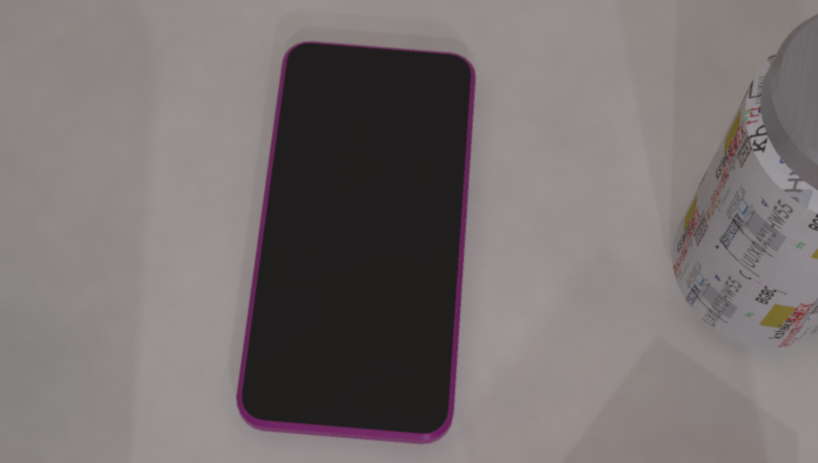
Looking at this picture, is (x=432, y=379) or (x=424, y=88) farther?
(x=424, y=88)

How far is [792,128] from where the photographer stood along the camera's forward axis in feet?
1.236

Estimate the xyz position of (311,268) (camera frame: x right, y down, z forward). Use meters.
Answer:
(-0.036, 0.014, 0.489)

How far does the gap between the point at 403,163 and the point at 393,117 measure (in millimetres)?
21

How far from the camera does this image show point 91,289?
1.613 ft

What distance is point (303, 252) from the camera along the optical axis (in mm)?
491

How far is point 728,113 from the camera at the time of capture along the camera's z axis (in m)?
0.531

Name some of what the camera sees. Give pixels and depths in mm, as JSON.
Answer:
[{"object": "phone", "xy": [361, 246], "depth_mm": 493}]

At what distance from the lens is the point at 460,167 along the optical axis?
0.508 metres

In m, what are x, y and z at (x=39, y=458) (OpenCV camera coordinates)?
(-0.130, 0.080, 0.465)

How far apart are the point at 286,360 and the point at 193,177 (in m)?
0.087

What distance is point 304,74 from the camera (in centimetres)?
52.3

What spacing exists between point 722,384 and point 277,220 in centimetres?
17.5

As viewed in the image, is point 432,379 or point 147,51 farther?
point 147,51

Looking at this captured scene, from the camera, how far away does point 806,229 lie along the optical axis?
398 mm

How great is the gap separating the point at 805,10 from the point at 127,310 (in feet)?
0.991

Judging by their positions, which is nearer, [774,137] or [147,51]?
[774,137]

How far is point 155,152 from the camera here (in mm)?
516
